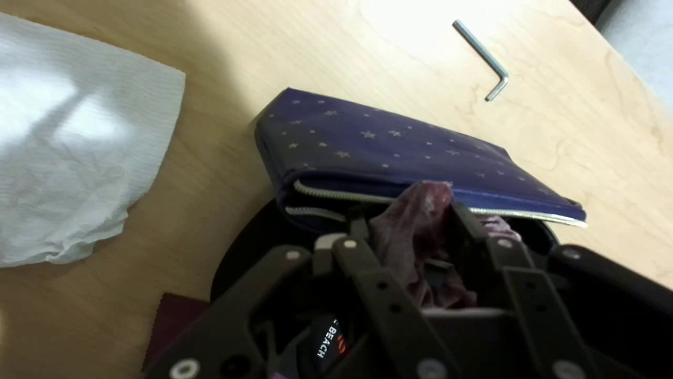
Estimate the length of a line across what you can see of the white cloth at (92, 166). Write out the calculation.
Real size ~ 14.3 cm
Edge pixels: (92, 39), (92, 250)
Apparent size = 250 - 39 = 211 px
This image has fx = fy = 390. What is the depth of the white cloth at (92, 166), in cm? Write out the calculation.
Distance from the camera = focal length * real size / apparent size = 390 * 14.3 / 211 = 26.4 cm
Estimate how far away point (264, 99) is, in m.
0.266
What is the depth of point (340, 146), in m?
0.191
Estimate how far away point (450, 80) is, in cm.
27.6
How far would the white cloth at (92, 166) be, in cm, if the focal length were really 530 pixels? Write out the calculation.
Distance from the camera = focal length * real size / apparent size = 530 * 14.3 / 211 = 35.9 cm
